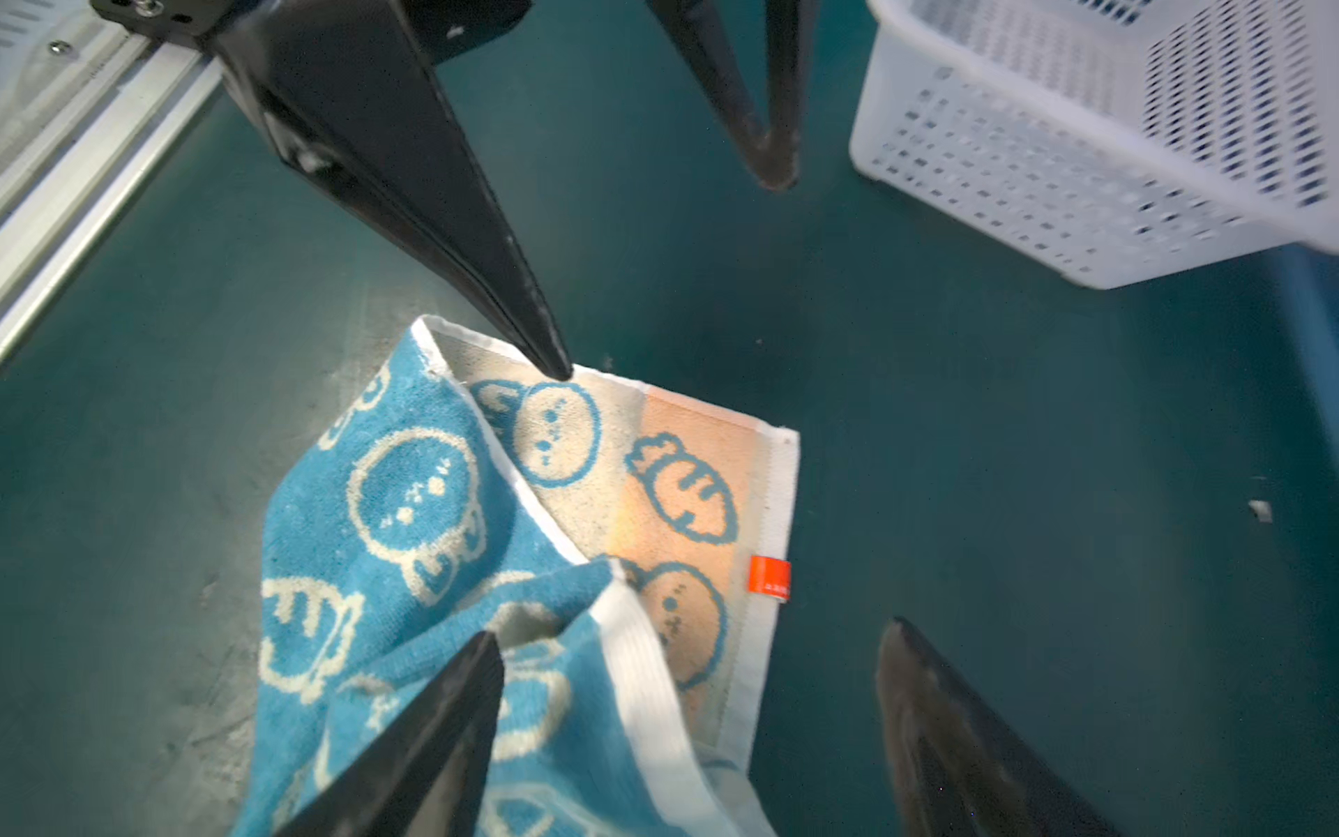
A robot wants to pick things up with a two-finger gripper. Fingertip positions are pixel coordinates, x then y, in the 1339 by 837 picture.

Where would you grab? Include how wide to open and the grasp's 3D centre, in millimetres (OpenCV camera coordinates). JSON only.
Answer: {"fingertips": [[767, 523], [771, 636]], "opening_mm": 47, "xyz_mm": [46, 85, 225]}

